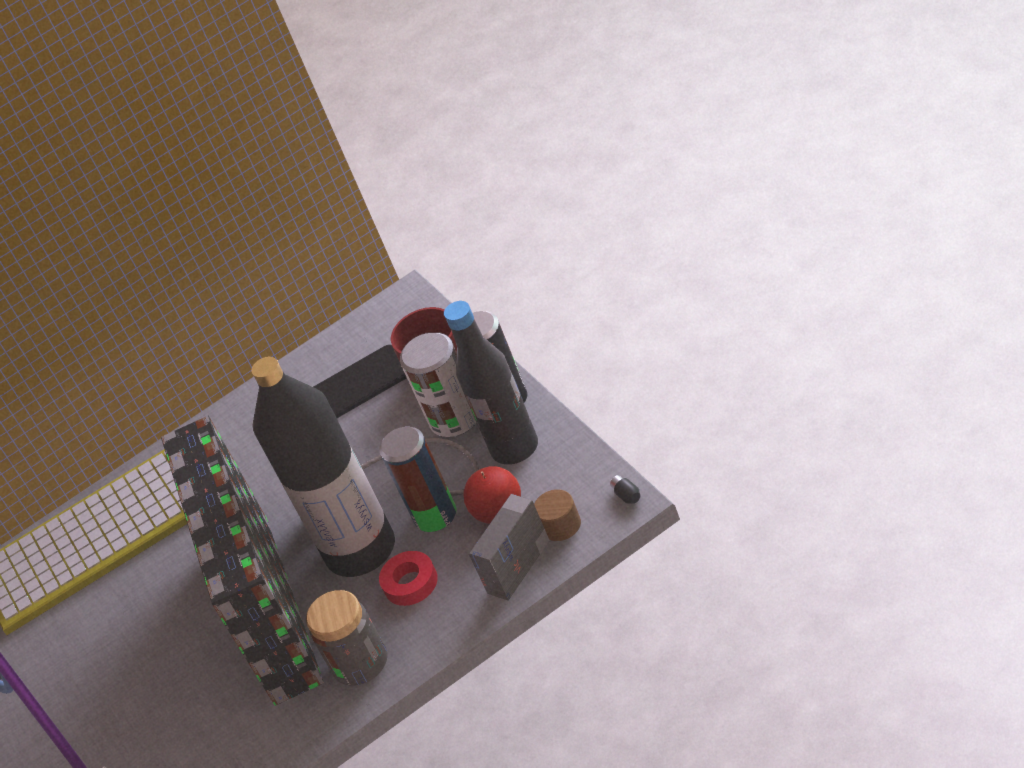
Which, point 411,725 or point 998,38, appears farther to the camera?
point 998,38

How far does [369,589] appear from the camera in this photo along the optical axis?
244.8cm

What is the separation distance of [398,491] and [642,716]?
0.768 m

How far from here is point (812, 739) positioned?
2.945 m

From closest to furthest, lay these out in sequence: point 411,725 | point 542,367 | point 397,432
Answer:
point 397,432 → point 411,725 → point 542,367

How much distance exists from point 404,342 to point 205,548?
0.461 m

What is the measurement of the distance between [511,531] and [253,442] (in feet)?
1.531

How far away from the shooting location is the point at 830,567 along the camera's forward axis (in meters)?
3.140

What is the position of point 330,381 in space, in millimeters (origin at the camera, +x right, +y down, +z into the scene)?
(-230, -3, 2699)

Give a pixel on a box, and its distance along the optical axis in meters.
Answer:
[509, 547], 2.354 meters

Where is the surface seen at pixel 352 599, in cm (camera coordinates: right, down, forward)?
(-17.3, 23.4, 231.1)

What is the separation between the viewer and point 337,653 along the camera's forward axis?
90.83 inches

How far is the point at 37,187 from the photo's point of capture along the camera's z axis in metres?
2.601

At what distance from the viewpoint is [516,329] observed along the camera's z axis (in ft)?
12.098

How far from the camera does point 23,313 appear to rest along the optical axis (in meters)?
2.681

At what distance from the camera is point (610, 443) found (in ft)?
11.281

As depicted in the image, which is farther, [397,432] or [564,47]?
[564,47]

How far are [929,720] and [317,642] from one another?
1.004 m
